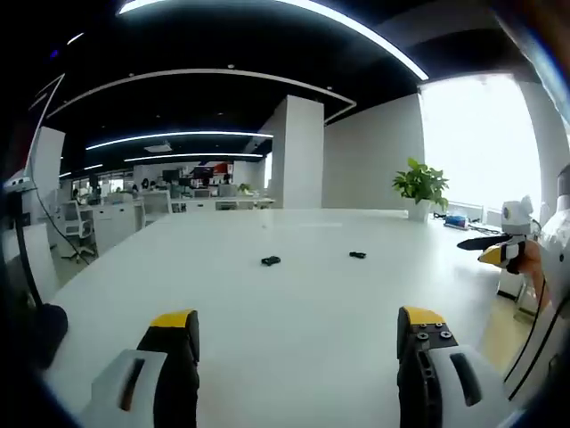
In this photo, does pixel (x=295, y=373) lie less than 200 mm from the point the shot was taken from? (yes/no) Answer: yes
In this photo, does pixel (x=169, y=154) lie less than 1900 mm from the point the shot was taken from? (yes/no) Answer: no
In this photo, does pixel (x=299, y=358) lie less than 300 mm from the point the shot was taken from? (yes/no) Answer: yes
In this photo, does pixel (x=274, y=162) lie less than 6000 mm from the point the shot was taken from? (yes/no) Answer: yes
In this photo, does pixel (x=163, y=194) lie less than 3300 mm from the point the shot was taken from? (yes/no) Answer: yes
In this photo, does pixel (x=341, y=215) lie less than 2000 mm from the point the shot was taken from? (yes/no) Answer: yes
